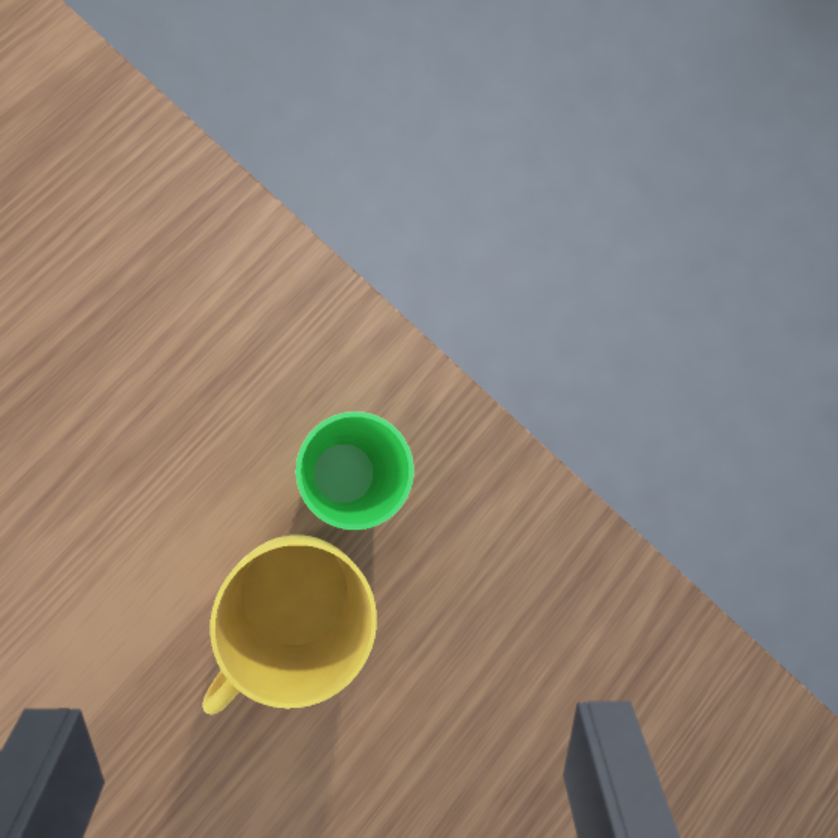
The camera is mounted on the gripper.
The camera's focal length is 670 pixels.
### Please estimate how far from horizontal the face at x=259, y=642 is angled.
84 degrees.

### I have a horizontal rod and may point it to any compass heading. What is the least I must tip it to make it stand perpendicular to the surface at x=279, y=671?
3 degrees.

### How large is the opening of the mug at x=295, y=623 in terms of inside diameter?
86 mm.

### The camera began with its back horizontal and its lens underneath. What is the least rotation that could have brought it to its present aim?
12 degrees.

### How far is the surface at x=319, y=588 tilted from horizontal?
0 degrees.

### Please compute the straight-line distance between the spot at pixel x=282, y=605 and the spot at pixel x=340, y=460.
111 mm.

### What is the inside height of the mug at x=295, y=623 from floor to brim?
113 mm.

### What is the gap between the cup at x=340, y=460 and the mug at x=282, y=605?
11 mm.

